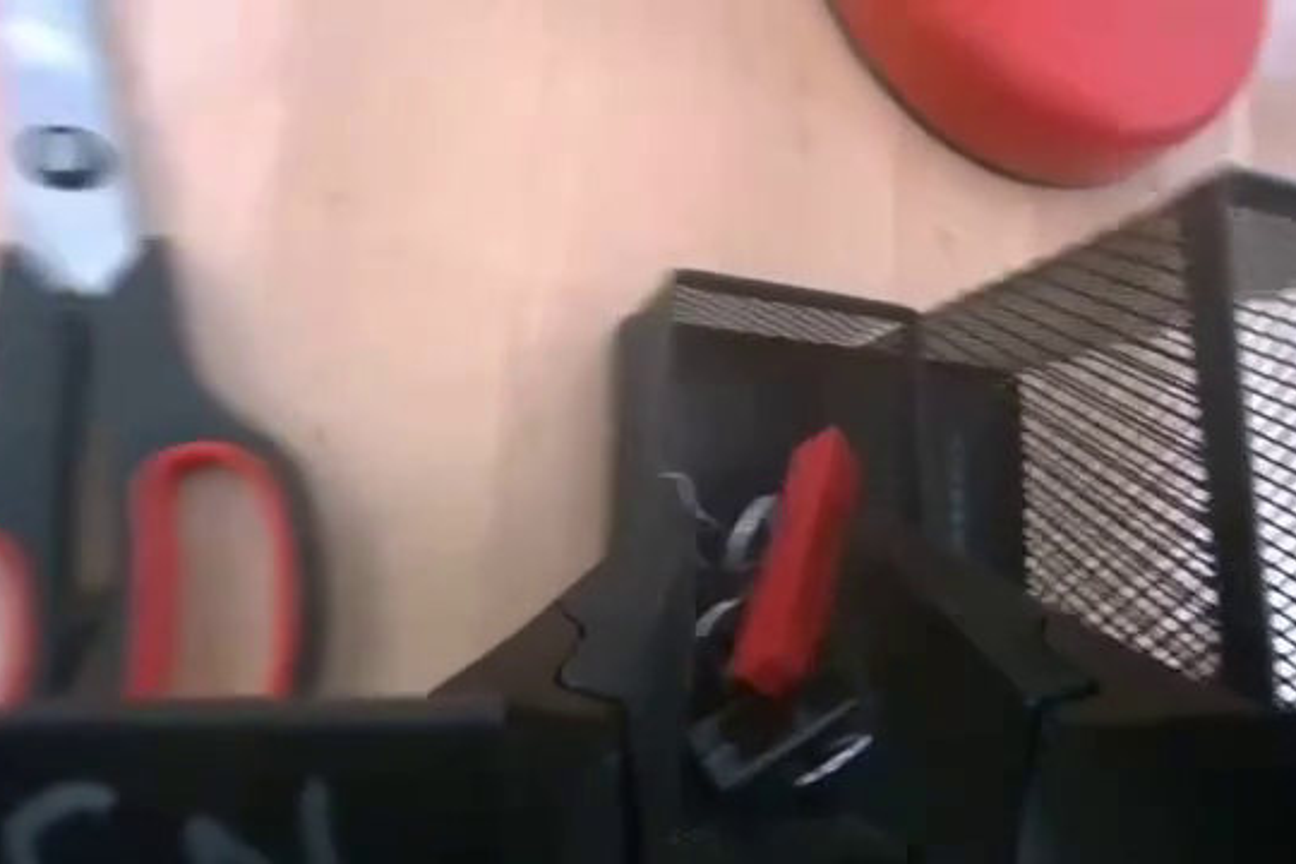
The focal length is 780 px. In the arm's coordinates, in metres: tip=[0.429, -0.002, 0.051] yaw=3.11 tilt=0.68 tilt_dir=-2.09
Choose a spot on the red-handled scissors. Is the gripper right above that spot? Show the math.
Red-handled scissors: pixel (85, 380)
Spot straight below the gripper: (644, 576)
Gap right in the image ≈ -0.101 m
Gap up in the image ≈ 0.030 m
Image right, in the arm's axes = (cos(yaw), sin(yaw)) = (cos(3.11), sin(3.11)) = (-1.000, 0.032)
Image up, in the arm's axes = (-sin(yaw), cos(yaw)) = (-0.032, -1.000)
Move = gap right * image right + gap up * image up = -0.101 * (-1.000, 0.032) + 0.030 * (-0.032, -1.000) = (0.100, -0.033) m
Target = tip + move = (0.429, -0.002) + (0.100, -0.033) = (0.529, -0.035) m
Length of the move = sqrt(0.100^2 + (-0.033)^2) = 0.105 m
Lined up (within 0.02 m)? 0.105 >= 0.02, so no
